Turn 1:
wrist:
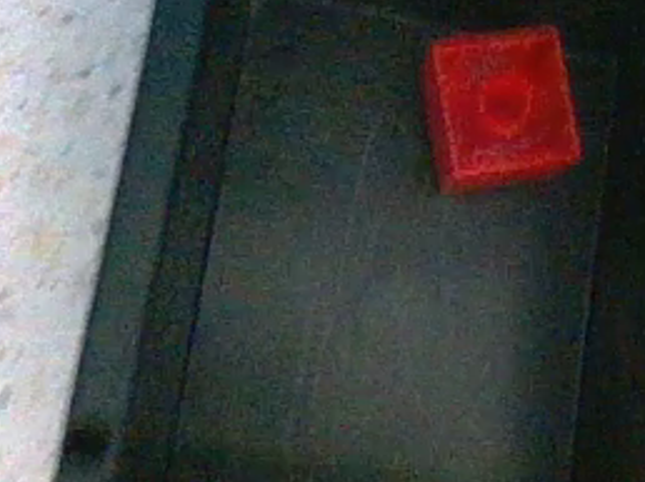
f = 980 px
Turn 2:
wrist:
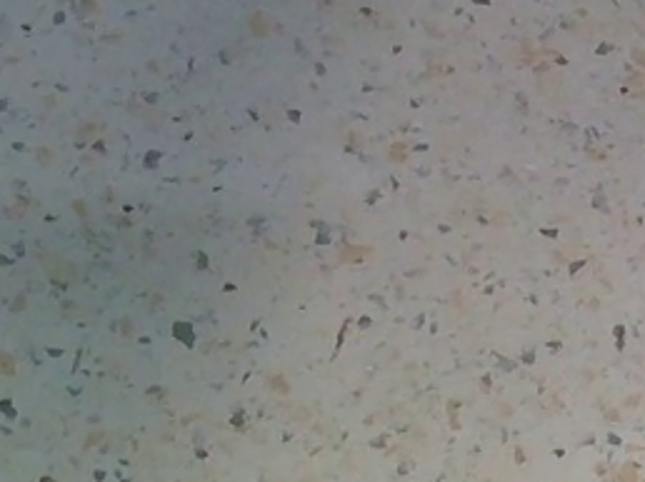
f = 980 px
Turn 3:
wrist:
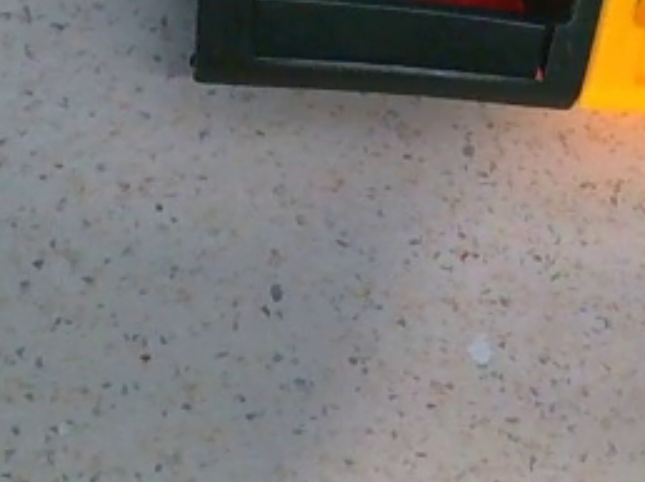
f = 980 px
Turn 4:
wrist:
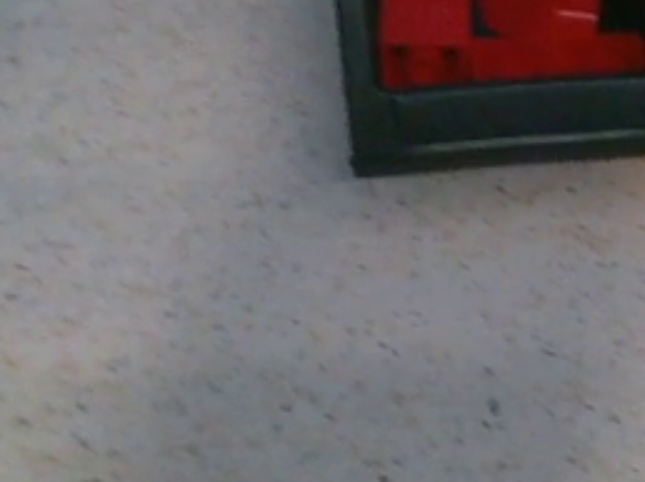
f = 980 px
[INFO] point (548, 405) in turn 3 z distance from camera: 0.291 metres
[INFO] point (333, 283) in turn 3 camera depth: 0.293 metres
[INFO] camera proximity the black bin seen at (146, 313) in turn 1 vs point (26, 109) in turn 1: The black bin seen at (146, 313) in turn 1
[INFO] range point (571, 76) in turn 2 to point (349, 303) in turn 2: 0.059 metres
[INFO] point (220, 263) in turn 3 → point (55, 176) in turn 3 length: 0.052 metres
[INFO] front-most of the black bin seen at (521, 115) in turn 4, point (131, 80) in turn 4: The black bin seen at (521, 115) in turn 4
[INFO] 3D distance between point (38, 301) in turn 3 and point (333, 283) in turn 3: 0.081 metres
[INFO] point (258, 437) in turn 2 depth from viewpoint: 0.154 metres
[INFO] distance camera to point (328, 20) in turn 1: 0.254 metres
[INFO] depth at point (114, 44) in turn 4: 0.405 metres
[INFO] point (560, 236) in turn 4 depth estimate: 0.335 metres
